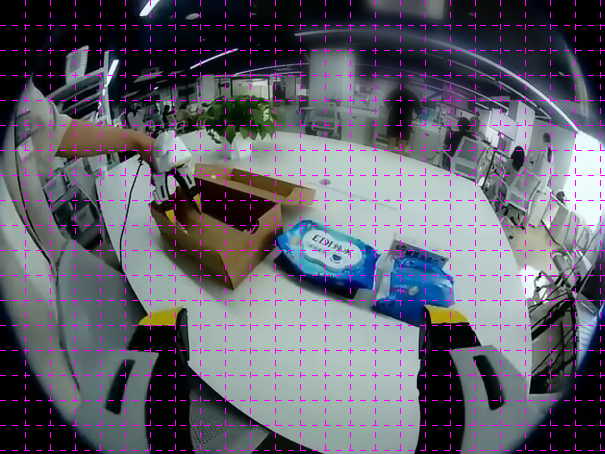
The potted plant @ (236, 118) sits 27 inches from the camera.
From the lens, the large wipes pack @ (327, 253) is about 13 inches away.
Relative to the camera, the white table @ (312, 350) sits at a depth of 9 inches.
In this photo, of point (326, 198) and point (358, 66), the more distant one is point (358, 66).
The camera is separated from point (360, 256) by 13 inches.
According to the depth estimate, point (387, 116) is 99 inches from the camera.
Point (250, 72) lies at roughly 196 inches from the camera.
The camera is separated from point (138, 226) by 17 inches.
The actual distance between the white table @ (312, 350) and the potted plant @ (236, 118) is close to 31 inches.
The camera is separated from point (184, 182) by 15 inches.
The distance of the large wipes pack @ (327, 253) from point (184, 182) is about 14 inches.
